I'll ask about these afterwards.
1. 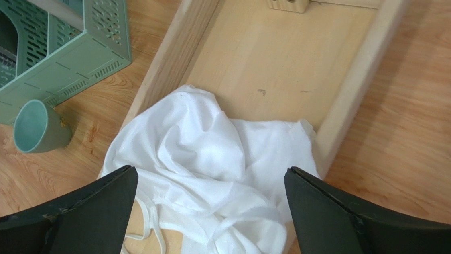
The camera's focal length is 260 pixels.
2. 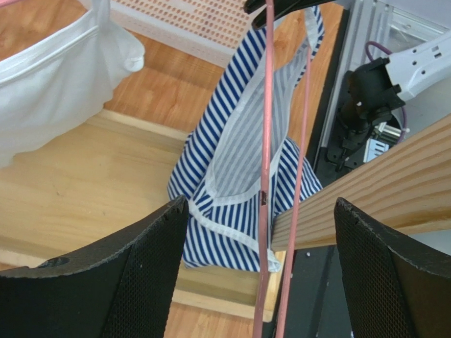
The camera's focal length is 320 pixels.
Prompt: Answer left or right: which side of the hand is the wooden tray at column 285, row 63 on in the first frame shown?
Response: right

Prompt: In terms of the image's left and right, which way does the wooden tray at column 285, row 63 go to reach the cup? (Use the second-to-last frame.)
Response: left

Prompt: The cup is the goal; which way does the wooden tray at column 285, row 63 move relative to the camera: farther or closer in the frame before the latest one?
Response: farther

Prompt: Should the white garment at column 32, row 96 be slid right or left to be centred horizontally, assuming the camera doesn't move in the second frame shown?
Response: right

